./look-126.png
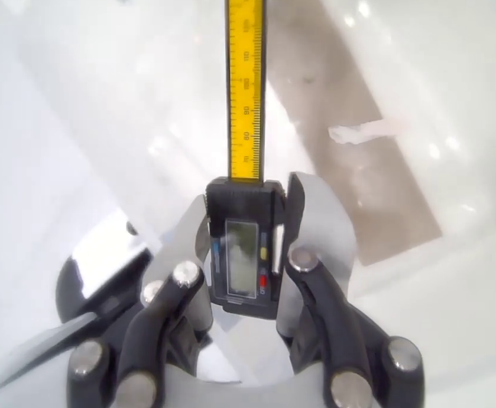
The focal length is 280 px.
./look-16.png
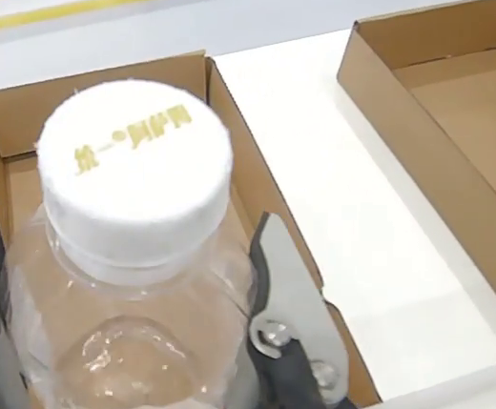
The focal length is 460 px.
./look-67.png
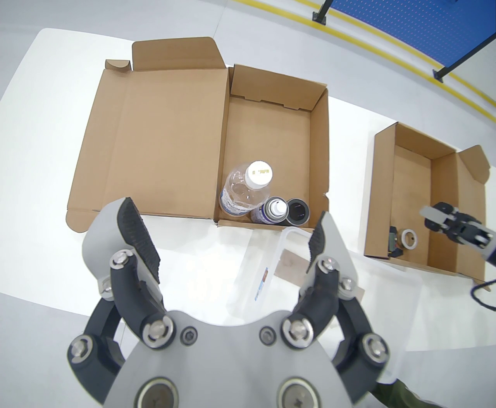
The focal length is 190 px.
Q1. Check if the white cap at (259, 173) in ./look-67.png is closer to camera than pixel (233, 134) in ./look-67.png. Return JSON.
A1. {"answer": true}

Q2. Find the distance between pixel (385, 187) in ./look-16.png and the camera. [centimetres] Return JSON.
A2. {"answer_cm": 43.4}

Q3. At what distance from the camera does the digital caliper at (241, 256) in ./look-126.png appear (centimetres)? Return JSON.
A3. {"answer_cm": 12.5}

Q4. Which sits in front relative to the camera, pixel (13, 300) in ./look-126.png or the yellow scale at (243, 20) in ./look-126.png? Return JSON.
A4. {"answer": "yellow scale at (243, 20) in ./look-126.png"}

